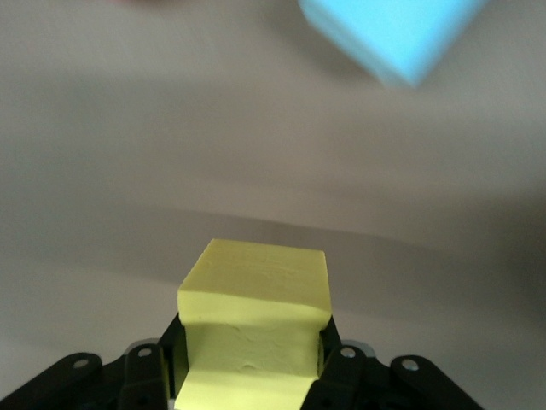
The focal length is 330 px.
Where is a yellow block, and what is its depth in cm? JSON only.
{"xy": [254, 307], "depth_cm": 12.7}
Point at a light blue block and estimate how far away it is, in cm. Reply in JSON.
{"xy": [397, 38], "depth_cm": 13.6}
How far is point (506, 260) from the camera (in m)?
0.227
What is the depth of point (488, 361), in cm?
25.7
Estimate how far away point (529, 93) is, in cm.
19.0
